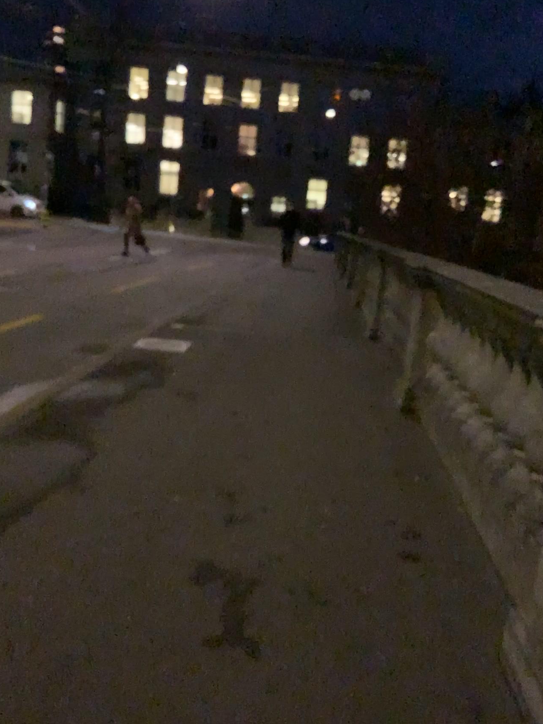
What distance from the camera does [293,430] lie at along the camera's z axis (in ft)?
14.0

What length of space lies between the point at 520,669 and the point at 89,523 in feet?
5.70

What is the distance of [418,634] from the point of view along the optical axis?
87.6 inches

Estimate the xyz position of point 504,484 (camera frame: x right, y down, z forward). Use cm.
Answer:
(96, 51, 280)

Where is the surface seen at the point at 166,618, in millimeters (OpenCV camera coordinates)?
(-338, 826, 2214)

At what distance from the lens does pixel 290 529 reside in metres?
2.92

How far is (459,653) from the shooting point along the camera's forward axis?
2.14 meters

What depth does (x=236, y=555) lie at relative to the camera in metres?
2.66

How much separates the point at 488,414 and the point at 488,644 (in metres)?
1.26

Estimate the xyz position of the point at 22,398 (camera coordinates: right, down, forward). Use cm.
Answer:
(-172, 25, 476)

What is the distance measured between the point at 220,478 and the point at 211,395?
1535 millimetres

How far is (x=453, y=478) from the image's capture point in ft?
11.4

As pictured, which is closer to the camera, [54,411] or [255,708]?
[255,708]

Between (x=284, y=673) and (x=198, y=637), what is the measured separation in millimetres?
299

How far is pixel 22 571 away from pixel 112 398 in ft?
7.73

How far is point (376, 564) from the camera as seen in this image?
8.73 feet

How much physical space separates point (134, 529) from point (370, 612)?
1040 mm

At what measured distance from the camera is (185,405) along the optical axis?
467 centimetres

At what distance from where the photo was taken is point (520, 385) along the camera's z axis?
283cm
